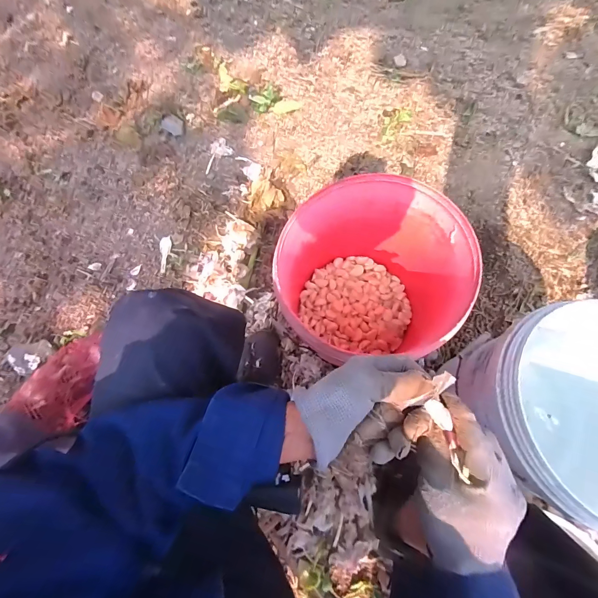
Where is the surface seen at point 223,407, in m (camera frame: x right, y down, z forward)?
(-0.072, 0.104, 0.303)

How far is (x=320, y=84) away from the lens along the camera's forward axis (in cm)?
106.6

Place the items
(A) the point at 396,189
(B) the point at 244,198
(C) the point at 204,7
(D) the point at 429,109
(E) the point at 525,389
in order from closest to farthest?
1. (A) the point at 396,189
2. (E) the point at 525,389
3. (B) the point at 244,198
4. (D) the point at 429,109
5. (C) the point at 204,7

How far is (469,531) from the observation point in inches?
10.14

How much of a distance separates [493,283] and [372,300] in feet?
1.22

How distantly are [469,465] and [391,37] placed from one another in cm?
138.9

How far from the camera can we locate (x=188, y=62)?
1076mm

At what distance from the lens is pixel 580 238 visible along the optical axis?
909 mm

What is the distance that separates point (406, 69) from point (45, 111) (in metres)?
1.16

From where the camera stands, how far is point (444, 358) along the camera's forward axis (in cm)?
77.4

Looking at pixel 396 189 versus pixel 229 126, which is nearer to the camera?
pixel 396 189

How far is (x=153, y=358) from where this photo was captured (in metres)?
0.33

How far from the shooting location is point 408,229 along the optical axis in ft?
2.00

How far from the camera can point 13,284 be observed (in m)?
0.81

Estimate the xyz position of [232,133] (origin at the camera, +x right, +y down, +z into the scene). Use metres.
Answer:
(-0.208, -0.517, 0.986)

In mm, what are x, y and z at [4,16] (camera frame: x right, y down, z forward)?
(-1005, -965, 1078)

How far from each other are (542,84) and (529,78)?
1.84 inches

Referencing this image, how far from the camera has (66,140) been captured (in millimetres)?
949

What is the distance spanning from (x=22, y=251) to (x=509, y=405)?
1139mm

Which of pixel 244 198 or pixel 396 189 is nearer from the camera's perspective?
pixel 396 189

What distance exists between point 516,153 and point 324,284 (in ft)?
2.54

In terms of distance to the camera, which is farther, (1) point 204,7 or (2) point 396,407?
(1) point 204,7

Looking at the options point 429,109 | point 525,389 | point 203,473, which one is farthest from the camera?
point 429,109
